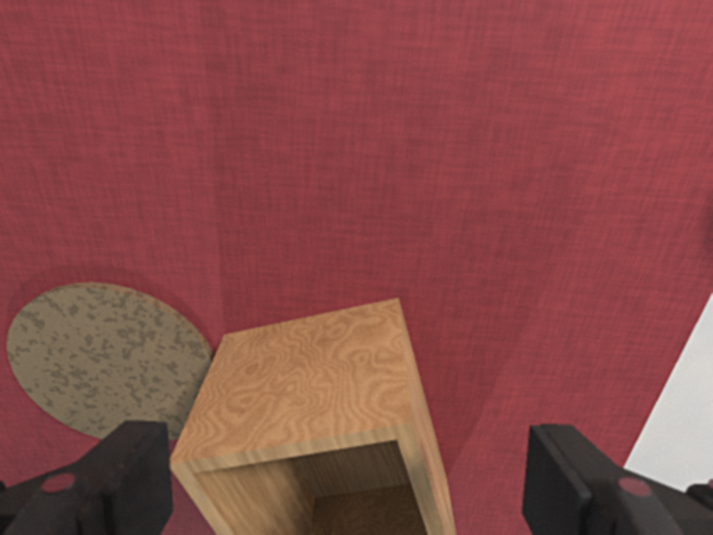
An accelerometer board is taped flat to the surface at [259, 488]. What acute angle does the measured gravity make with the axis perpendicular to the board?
90 deg

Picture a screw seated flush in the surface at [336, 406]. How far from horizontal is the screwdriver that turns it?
0 deg

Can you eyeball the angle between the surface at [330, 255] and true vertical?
90 deg

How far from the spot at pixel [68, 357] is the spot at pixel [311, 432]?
0.128 m

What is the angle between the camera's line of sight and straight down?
29 deg

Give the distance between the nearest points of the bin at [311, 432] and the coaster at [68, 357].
0.009 m

